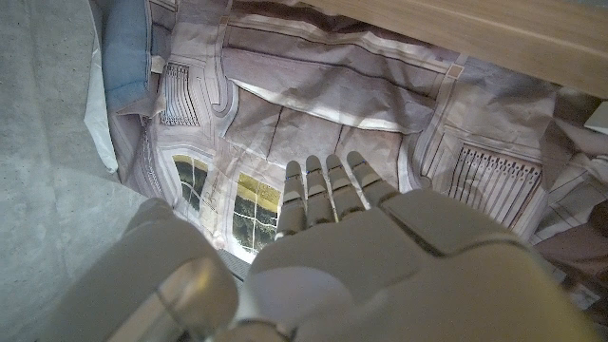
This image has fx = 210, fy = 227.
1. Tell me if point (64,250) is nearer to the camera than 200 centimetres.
Yes
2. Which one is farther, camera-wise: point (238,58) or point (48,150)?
Point (48,150)
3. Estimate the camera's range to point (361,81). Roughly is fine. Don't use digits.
Fifty-two centimetres
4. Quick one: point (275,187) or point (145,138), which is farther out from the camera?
Point (145,138)
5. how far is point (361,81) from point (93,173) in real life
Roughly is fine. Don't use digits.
One hundred twenty-six centimetres
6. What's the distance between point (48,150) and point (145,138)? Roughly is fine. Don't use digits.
Thirty-five centimetres
